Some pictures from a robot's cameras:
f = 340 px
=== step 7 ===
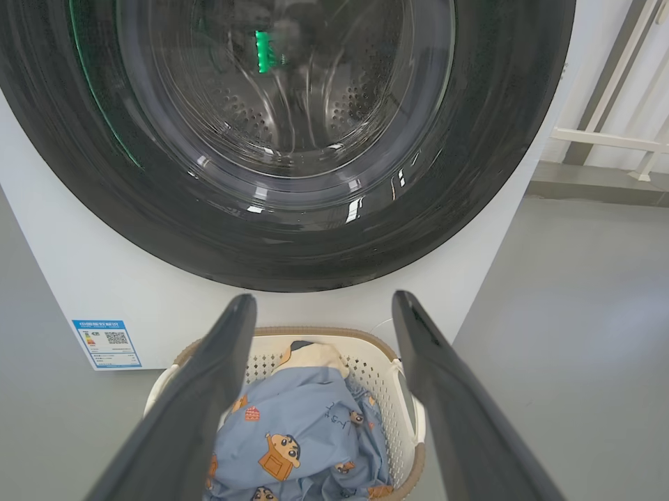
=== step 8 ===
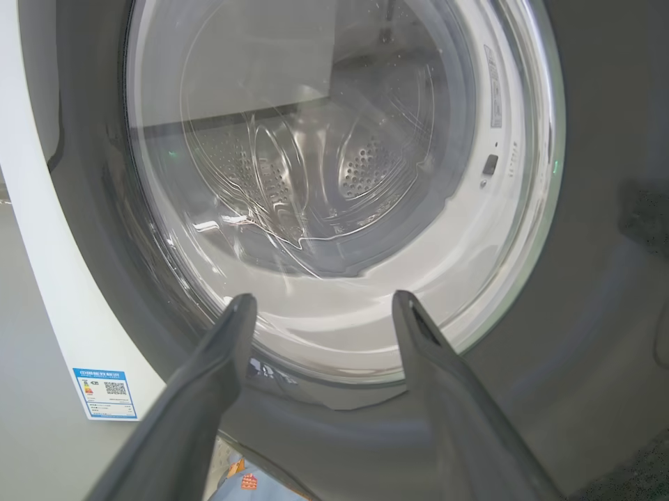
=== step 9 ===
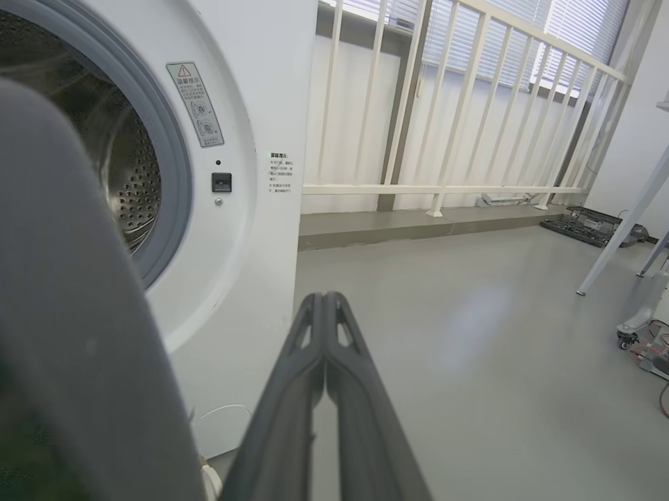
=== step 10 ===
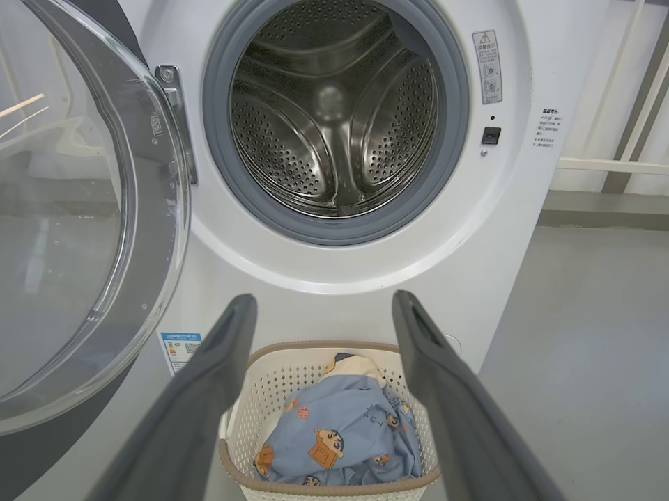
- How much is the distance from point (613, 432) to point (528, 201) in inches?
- 17.1 inches
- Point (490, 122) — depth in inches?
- 16.5 inches
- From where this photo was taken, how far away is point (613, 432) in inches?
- 22.0 inches
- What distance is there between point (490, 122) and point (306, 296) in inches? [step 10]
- 13.5 inches
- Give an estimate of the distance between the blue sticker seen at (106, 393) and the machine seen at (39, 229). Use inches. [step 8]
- 9.9 inches
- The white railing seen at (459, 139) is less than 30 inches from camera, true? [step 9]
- No
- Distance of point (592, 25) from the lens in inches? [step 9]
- 65.6 inches
